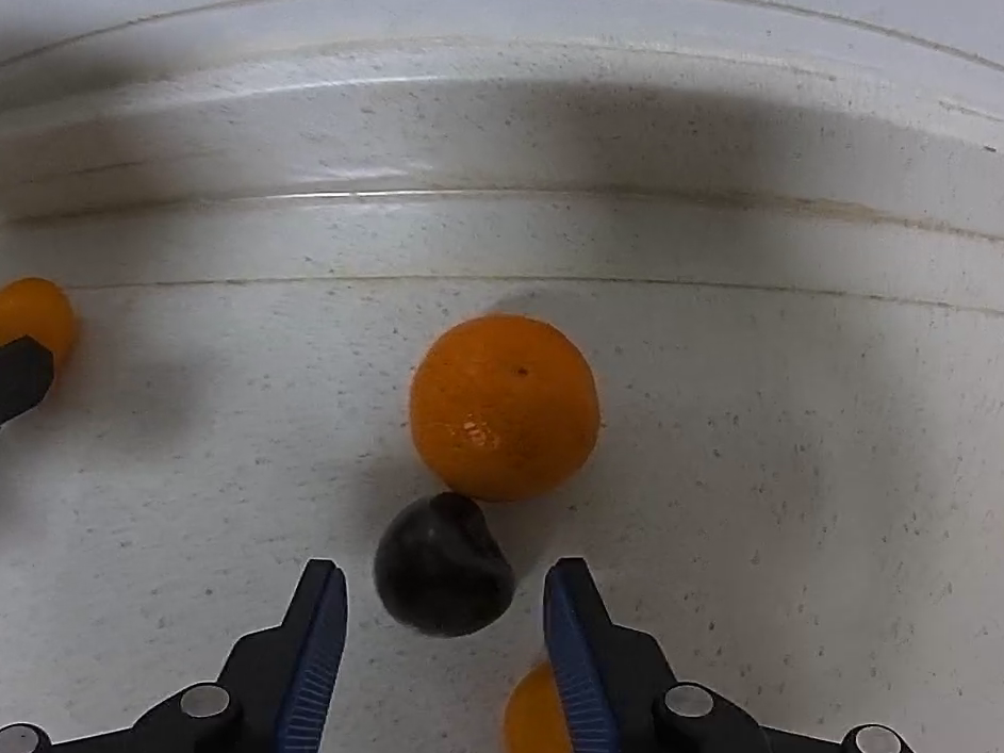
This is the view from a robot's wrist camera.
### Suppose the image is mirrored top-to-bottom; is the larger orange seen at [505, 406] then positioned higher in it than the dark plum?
No.

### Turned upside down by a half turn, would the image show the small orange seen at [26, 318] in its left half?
No.

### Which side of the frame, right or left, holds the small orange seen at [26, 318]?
Left.

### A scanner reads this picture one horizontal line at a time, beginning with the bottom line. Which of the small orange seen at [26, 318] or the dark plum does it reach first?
The dark plum.

